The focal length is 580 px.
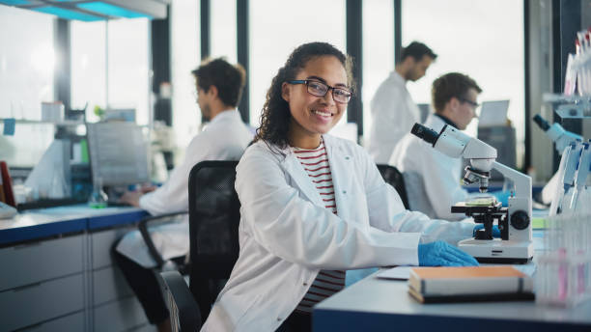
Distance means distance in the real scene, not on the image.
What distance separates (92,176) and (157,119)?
12.8 feet

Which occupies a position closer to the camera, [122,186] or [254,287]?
[254,287]

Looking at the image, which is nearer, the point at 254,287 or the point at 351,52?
the point at 254,287

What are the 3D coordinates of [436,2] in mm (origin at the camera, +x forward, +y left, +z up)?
(5414, -1310, 1526)

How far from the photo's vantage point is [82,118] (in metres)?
3.35

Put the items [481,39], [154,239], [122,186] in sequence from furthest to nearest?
[481,39] → [122,186] → [154,239]

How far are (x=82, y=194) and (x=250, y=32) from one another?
367cm

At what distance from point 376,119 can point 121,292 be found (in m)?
2.36

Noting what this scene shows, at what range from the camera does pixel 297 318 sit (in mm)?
1683

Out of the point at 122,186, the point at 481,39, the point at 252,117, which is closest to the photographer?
the point at 122,186

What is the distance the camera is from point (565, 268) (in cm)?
100

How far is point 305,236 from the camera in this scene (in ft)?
4.75

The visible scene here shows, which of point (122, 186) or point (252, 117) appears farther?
point (252, 117)

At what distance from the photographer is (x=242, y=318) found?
1545 millimetres

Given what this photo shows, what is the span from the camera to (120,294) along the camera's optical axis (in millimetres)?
2906

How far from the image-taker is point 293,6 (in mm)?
6258

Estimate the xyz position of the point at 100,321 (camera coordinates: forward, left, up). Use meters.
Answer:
(2.77, 0.93, -0.74)

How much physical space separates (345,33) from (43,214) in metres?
3.91

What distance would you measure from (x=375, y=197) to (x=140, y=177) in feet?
6.48

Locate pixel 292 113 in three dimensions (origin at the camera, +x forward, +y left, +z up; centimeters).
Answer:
(182, 1, 17)

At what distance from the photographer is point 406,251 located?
1.44 metres

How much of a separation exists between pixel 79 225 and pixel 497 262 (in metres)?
1.85

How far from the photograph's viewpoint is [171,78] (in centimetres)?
705
